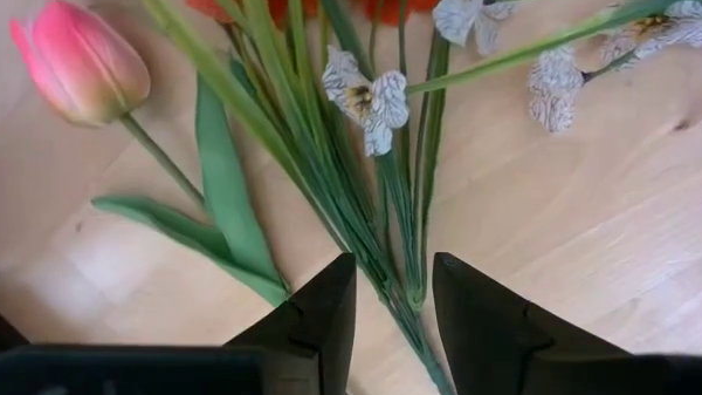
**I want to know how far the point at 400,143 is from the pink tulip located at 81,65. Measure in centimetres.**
The distance is about 11.4 centimetres.

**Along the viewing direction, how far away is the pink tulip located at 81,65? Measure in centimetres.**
Depth: 12.6 centimetres.

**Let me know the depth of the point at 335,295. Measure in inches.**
About 3.0 inches from the camera.

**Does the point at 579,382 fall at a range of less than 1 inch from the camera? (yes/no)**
no

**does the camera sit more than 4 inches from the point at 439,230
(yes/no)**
yes

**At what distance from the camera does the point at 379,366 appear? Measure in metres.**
Around 0.176 metres.

